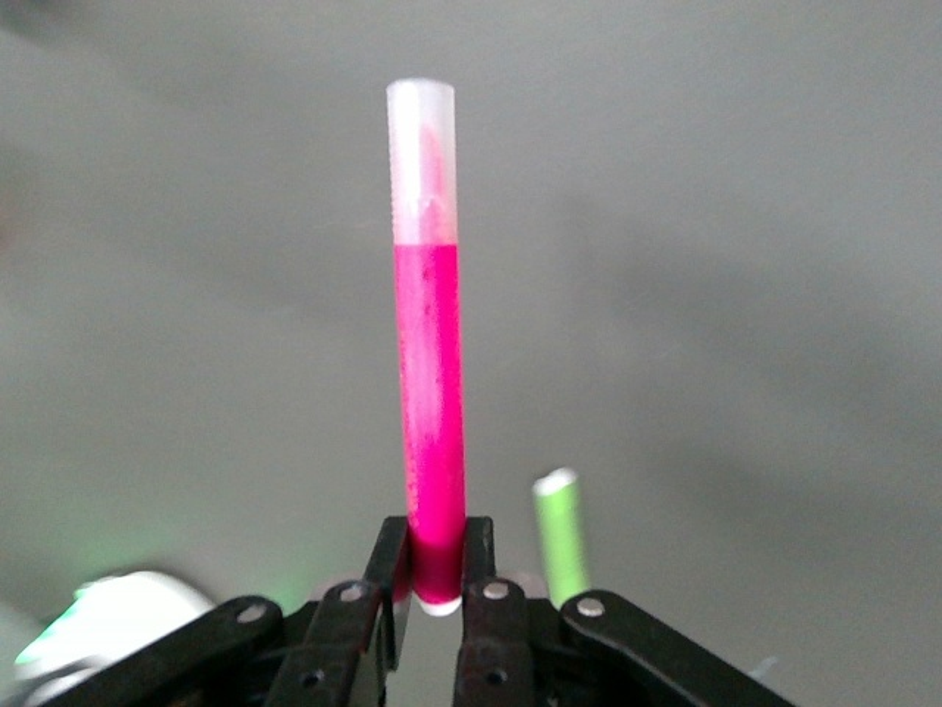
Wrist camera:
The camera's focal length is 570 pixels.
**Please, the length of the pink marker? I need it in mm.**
130

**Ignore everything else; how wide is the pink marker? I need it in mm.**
15

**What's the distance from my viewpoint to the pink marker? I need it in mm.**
138

